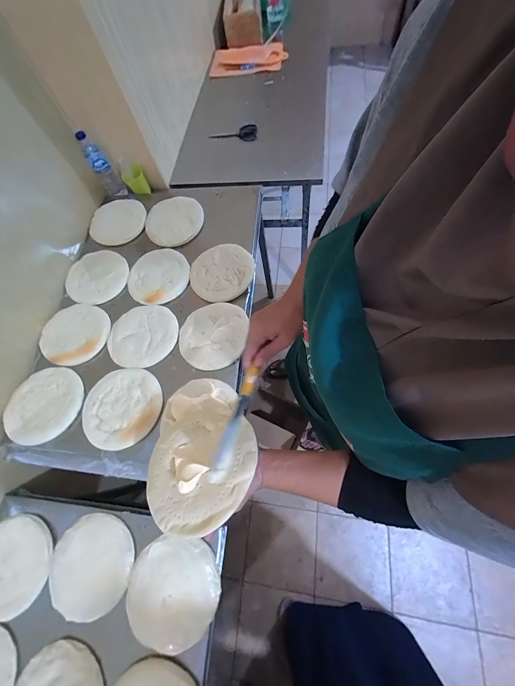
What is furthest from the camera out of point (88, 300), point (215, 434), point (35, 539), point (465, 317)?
point (88, 300)

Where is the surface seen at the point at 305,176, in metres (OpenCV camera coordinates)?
(0.321, -1.106, 1.758)

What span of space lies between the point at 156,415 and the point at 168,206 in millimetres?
708

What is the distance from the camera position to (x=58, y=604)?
0.575 meters

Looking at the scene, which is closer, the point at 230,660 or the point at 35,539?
the point at 35,539

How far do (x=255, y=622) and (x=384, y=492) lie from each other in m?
1.171

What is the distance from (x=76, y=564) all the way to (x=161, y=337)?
0.557 m

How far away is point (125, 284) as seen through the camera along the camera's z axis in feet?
2.818

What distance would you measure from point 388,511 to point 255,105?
1.589 meters

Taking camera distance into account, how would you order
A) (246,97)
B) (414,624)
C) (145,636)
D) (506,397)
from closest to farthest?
(506,397) < (145,636) < (414,624) < (246,97)

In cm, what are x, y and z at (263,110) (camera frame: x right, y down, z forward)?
(2.6, -108.6, 123.6)

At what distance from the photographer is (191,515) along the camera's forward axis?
38.4cm

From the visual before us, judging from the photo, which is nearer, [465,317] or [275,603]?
[465,317]

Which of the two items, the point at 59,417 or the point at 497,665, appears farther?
the point at 497,665

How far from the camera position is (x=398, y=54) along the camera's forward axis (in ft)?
0.730

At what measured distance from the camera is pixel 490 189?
14.2 cm

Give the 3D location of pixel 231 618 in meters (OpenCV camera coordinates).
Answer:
(-0.106, 1.114, 1.073)

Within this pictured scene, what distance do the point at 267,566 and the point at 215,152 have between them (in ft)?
6.039

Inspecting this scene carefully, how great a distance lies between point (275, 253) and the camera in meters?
1.753

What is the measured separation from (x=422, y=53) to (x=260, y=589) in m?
1.555

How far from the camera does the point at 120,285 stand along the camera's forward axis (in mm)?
867

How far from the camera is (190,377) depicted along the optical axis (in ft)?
2.273

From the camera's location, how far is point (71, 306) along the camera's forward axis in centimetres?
80.8
